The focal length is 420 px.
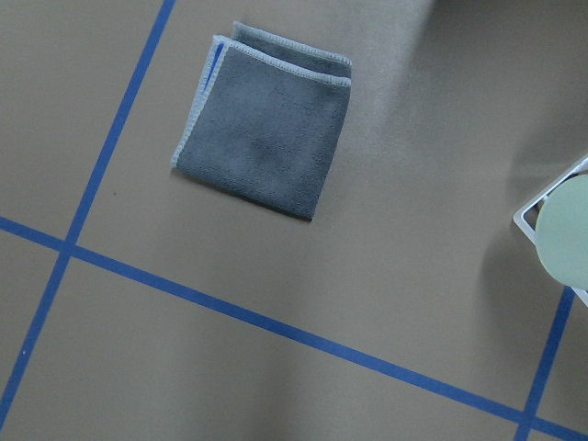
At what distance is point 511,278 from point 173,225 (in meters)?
0.279

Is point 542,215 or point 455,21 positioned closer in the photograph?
point 542,215

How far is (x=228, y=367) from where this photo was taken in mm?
344

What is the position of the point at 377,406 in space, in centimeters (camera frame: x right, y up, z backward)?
(6.5, -14.9, -33.8)

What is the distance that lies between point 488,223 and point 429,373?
0.130 meters

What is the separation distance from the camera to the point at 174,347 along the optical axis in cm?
34.7

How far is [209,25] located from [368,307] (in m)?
0.274

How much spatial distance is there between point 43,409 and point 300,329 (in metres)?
0.221

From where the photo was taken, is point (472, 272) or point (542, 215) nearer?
point (542, 215)

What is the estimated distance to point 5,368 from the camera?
0.350 m

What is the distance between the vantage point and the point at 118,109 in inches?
14.30

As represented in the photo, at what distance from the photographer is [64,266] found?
1.165 feet

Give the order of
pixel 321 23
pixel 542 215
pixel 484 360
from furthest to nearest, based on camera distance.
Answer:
pixel 321 23, pixel 484 360, pixel 542 215

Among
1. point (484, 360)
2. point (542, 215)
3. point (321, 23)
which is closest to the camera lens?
point (542, 215)

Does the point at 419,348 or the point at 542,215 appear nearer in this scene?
the point at 542,215

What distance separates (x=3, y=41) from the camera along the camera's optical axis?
37.2 cm

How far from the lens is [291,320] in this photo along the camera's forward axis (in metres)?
0.345

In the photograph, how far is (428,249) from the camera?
34.6cm

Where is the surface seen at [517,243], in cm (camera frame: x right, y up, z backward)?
(18.0, -1.9, -34.3)

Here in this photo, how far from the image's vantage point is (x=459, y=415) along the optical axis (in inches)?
13.20

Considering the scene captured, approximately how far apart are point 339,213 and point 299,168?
5.0 cm

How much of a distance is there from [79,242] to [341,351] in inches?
9.26

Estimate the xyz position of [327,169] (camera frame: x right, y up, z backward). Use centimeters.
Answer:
(2.6, 4.0, -33.9)
